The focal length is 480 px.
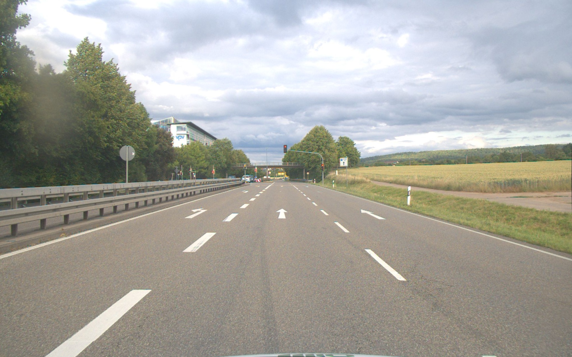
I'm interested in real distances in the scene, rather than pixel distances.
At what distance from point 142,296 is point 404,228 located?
9.58 m

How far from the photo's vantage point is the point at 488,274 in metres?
7.48

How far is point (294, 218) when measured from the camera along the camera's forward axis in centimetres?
1708

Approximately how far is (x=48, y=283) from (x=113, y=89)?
141ft

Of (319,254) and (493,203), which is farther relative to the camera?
(493,203)

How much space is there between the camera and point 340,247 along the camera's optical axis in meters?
10.1

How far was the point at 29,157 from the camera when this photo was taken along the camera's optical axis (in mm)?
36920

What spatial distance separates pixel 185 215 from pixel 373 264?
10881mm

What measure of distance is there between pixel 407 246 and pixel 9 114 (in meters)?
27.1

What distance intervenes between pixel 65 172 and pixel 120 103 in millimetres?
8495

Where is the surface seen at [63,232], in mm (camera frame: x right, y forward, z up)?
(-5545, 11735, -1332)

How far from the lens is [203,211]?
65.6 feet

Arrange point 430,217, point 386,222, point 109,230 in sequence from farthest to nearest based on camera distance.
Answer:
point 430,217 > point 386,222 > point 109,230

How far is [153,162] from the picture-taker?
68.7m

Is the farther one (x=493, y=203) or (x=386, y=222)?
(x=493, y=203)

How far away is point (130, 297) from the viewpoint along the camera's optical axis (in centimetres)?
594

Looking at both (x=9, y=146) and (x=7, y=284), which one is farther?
(x=9, y=146)

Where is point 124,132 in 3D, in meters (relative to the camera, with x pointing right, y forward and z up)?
(-16.14, 46.55, 3.95)

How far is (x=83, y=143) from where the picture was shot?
39.7 metres

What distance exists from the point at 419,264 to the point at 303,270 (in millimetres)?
2123

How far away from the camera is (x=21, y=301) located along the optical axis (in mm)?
5837

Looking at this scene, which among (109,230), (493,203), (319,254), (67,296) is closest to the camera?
(67,296)

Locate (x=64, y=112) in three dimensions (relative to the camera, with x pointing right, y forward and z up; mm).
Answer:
(-18222, 38808, 4852)
